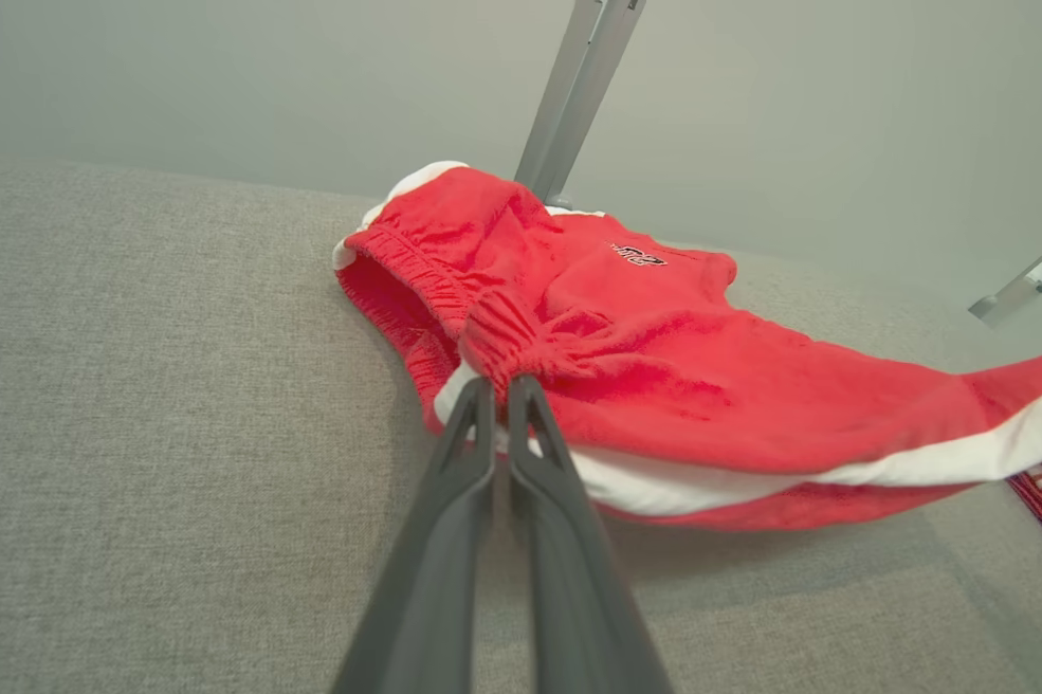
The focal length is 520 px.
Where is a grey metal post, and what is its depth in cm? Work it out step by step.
Pixel: (578, 85)
Endpoints: (547, 81), (600, 104)
Span in the image = √((600 − 547)² + (104 − 81)²) = 58 px
Actual span ≈ 6.9 cm
Depth = focal length × actual span / span in the image = 520 × 6.9 / 58 = 61.9 cm
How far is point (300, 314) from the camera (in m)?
0.246
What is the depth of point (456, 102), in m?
0.574
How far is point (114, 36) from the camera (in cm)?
46.2
